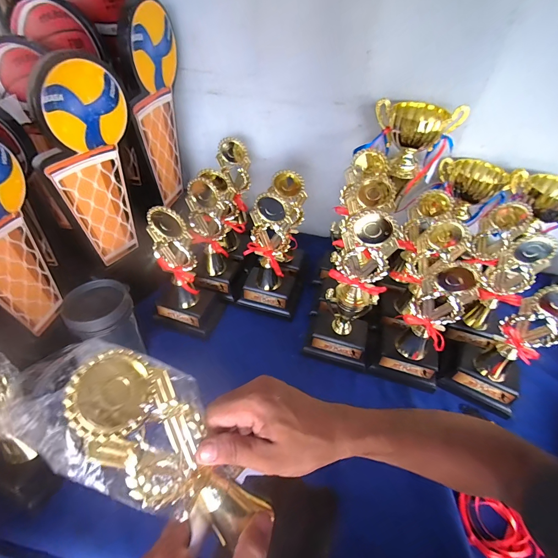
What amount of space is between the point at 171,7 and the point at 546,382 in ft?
2.943

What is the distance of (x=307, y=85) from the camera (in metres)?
0.582

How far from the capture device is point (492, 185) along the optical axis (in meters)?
0.552

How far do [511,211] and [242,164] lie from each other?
526 millimetres

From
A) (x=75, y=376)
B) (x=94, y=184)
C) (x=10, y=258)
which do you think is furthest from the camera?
(x=94, y=184)

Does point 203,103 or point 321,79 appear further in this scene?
point 203,103

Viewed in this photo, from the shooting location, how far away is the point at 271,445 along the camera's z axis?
0.255 meters

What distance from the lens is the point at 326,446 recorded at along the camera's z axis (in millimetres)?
263

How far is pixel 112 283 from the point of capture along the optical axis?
462mm

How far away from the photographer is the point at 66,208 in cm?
46.6

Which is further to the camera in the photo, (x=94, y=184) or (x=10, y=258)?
(x=94, y=184)

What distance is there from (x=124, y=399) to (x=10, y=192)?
34.7 centimetres

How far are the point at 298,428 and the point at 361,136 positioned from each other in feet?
1.825

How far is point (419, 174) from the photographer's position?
597mm

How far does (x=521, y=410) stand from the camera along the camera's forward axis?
507 millimetres

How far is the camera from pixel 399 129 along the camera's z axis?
0.524 metres

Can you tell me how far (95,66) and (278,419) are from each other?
48.9 cm

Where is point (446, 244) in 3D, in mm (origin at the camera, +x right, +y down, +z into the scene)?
(309, -65, 580)

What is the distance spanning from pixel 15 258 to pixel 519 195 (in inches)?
32.36

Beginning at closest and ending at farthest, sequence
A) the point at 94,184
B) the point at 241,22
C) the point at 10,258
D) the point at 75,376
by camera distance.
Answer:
the point at 75,376
the point at 10,258
the point at 94,184
the point at 241,22

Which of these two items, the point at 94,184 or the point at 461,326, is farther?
the point at 461,326

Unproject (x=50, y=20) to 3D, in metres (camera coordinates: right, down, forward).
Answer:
(-0.318, -0.360, 0.437)

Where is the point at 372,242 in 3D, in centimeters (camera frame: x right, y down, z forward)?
(12.4, -4.9, 41.6)
